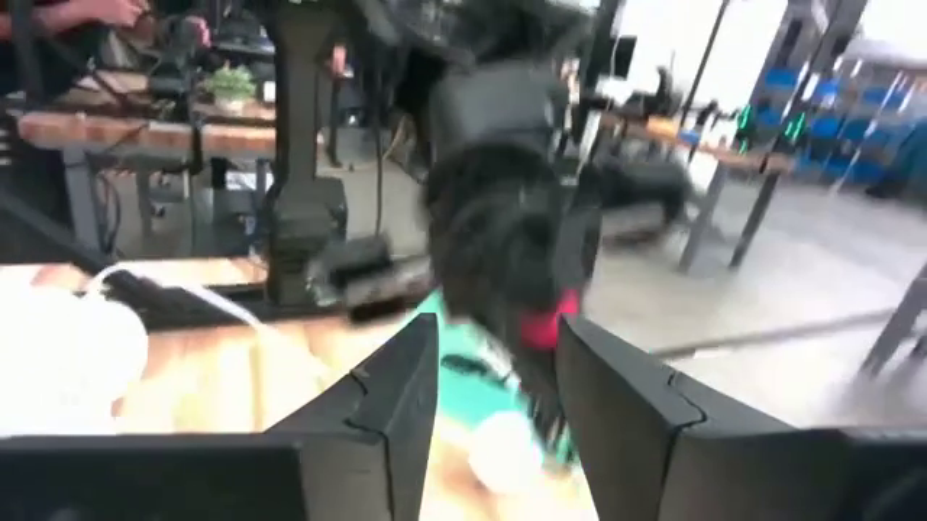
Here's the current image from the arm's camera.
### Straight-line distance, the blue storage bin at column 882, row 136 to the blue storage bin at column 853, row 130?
24.9 centimeters

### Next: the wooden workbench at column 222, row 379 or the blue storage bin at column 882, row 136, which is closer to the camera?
the wooden workbench

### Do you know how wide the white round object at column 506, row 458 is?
6.9 centimeters

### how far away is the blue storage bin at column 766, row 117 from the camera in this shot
349.1 centimeters

